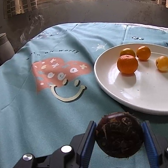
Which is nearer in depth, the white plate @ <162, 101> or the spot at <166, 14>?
The white plate @ <162, 101> is in front.
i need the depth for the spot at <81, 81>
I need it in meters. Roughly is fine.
0.27 m or so.
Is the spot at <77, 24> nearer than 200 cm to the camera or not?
Yep
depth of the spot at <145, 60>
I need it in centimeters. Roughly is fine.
32 cm, roughly.
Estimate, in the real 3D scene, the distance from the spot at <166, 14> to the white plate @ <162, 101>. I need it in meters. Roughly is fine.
The distance is about 1.08 m.
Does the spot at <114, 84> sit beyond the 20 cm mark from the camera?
Yep
